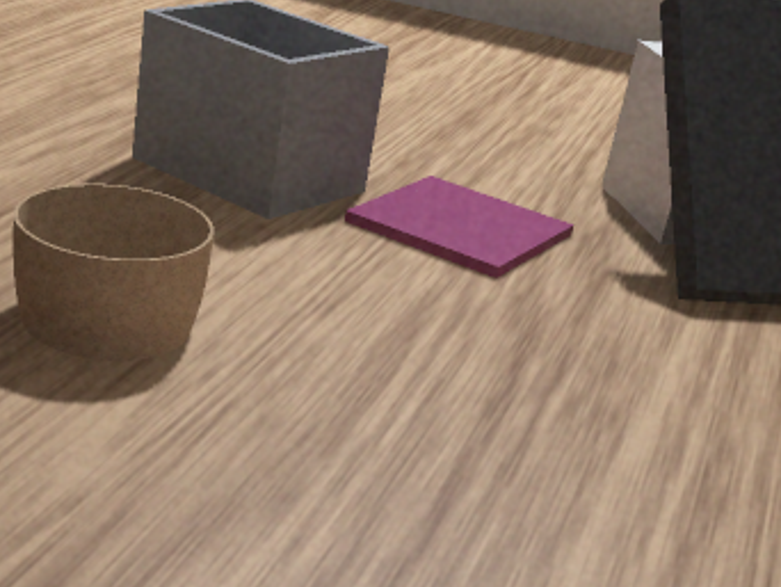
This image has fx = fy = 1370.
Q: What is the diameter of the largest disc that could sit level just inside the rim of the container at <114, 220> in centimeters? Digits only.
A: 5
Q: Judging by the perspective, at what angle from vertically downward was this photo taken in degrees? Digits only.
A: 67
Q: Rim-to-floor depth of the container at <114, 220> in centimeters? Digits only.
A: 3
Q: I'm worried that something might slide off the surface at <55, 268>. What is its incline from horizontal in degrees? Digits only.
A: 89
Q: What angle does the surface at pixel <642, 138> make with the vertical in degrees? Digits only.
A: 0
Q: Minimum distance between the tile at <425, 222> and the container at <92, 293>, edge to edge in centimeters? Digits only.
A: 10
